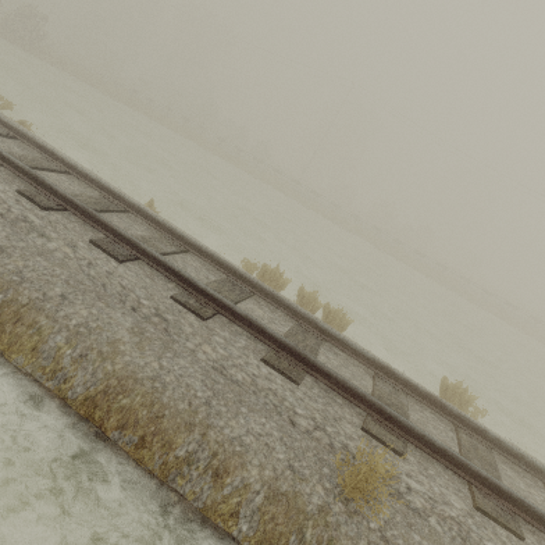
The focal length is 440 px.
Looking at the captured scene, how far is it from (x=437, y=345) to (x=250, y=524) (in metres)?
15.2

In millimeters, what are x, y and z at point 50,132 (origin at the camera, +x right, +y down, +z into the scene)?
(-8388, -5259, 16383)

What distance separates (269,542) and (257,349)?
2.32 meters

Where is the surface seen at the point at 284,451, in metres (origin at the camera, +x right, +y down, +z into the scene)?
(0.11, 1.76, 4.35)

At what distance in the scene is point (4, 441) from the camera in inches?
153

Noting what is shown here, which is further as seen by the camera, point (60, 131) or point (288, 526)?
point (60, 131)

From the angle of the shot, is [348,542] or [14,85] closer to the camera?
[348,542]

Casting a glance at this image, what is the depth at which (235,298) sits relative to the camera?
6.77 m

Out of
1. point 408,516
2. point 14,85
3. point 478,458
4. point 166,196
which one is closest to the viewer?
point 408,516

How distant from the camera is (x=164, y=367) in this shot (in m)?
4.55

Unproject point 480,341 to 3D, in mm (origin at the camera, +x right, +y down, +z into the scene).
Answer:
(10195, 3420, 22597)

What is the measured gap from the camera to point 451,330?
21.4m

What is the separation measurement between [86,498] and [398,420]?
3.59 metres

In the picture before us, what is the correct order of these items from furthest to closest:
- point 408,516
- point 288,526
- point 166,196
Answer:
point 166,196, point 408,516, point 288,526

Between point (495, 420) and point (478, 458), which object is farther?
point (495, 420)

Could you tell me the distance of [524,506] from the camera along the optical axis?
206 inches

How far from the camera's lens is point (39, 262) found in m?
5.10

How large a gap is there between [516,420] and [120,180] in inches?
590

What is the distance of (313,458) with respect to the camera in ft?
14.7

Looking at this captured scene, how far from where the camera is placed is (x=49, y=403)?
13.6 feet
